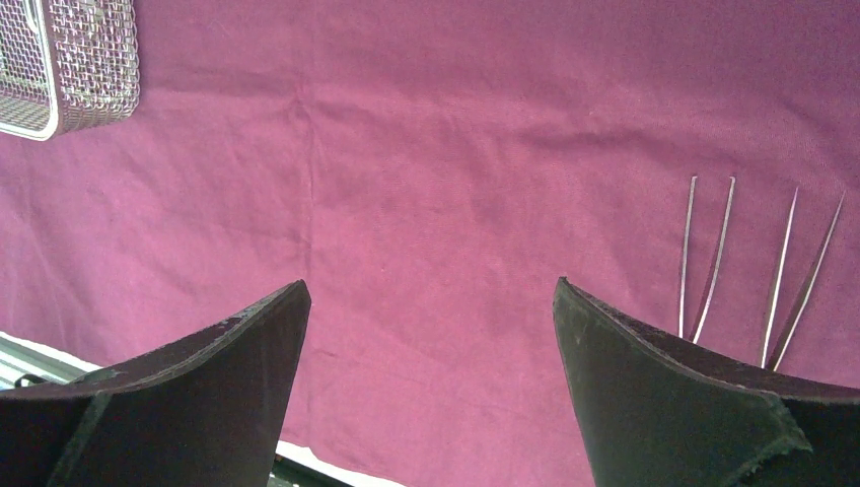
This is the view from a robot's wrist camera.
1. is the tray @ (x=81, y=71) left of the jaws
(yes/no)
Yes
